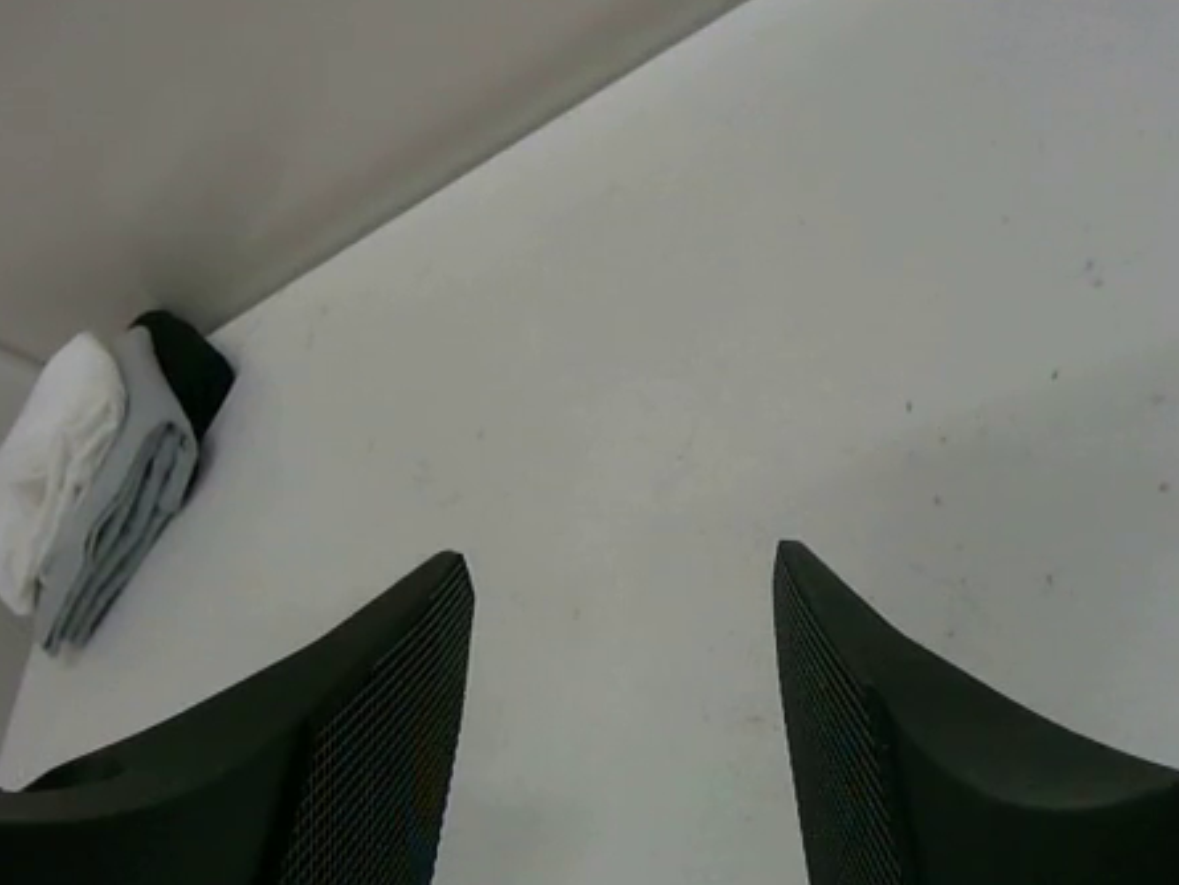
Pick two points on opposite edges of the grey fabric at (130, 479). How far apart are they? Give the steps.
True size: about 19.1 cm
Opposite edges: (79, 643), (163, 375)
Size in pixels = sqrt((163 - 79)^2 + (643 - 375)^2) = 281 px
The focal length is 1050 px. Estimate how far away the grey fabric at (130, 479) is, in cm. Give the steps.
Distance = focal length * true size / size in pixels = 1050 * 19.1 / 281 = 71.4 cm
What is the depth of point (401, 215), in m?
0.679
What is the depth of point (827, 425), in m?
0.399
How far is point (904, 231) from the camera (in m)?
0.415
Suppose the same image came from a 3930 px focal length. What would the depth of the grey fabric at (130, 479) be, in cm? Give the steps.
Distance = focal length * true size / size in pixels = 3930 * 19.1 / 281 = 267.1 cm
